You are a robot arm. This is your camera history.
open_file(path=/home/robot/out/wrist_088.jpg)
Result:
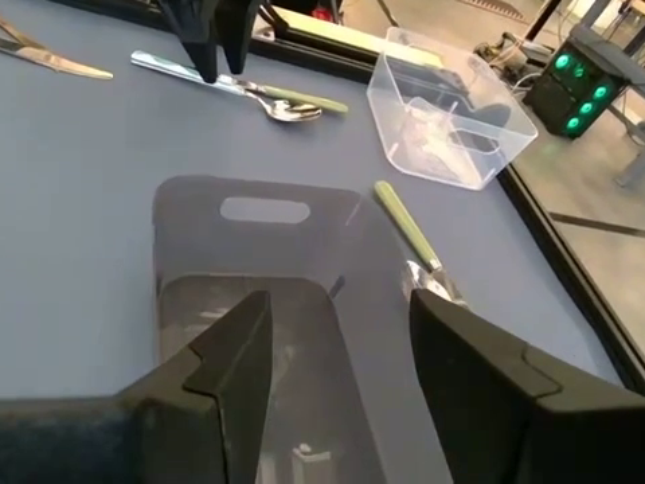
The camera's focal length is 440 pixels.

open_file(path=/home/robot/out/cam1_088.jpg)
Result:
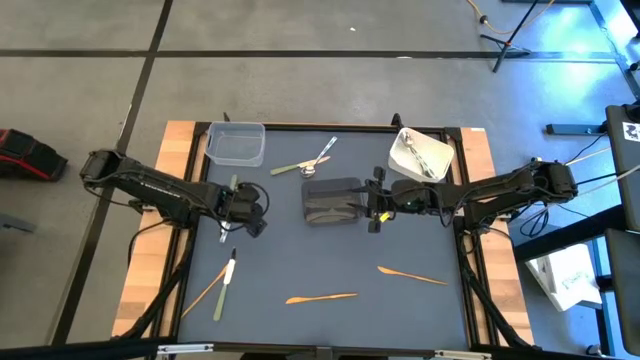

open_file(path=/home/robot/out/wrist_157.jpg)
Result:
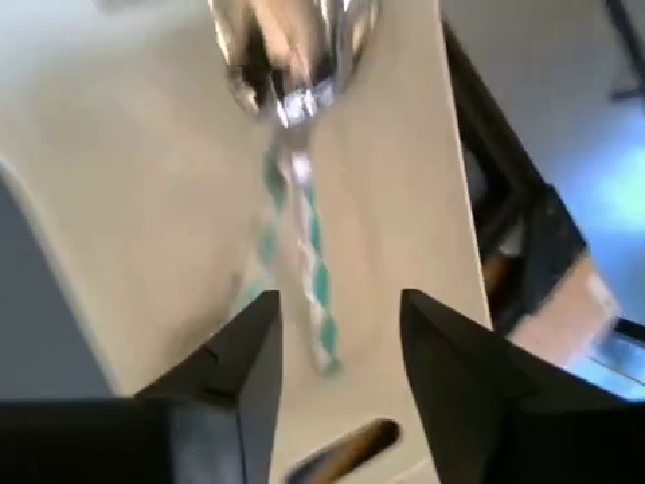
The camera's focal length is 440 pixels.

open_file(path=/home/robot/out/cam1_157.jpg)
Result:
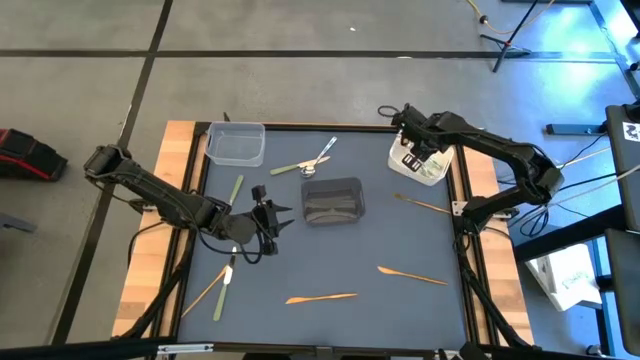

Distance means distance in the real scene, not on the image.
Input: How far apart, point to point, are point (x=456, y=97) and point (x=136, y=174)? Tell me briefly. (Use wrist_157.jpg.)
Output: 16.8 cm or so.
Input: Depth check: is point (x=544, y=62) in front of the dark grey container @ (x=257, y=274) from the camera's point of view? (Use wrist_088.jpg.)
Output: Nope.
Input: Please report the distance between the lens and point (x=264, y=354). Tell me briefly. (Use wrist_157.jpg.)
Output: Estimated at 7.4 cm.
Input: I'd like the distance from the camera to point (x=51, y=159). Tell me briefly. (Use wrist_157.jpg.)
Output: 17.0 cm.
